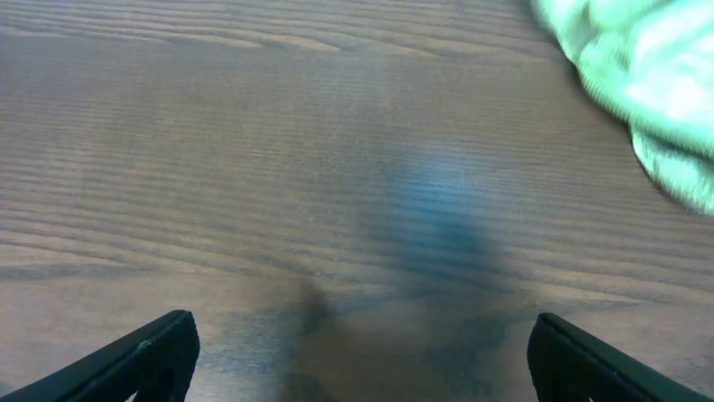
Question: Up or down in the image to point at the cloth located at (x=636, y=77)?
Answer: Up.

Question: distance from camera to the cloth located at (x=636, y=77)?
Answer: 25.1 centimetres.

Question: Find the left/right offset of the cloth located at (x=636, y=77) relative to the tips of the gripper.
Answer: 19.4 centimetres right.

